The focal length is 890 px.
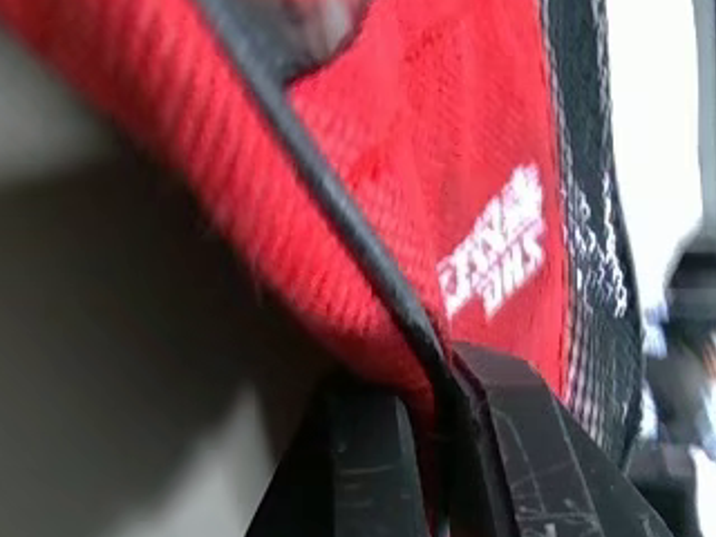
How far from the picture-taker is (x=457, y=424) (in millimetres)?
80

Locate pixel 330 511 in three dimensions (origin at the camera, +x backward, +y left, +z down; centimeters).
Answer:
(-6.6, 0.2, 1.8)

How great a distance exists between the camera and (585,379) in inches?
6.97

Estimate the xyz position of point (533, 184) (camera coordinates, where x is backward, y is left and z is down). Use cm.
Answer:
(-14.6, -2.9, -1.4)

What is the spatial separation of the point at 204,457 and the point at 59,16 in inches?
2.06

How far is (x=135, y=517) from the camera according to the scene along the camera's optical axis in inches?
3.64

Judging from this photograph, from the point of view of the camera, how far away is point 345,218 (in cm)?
7.2

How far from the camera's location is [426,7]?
11.0 centimetres

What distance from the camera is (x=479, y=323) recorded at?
0.413ft

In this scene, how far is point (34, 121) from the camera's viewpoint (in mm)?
80

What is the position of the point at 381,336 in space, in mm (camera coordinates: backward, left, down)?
(-78, -2, 6)

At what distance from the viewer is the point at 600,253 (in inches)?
7.38

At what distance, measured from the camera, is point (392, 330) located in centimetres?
7.8
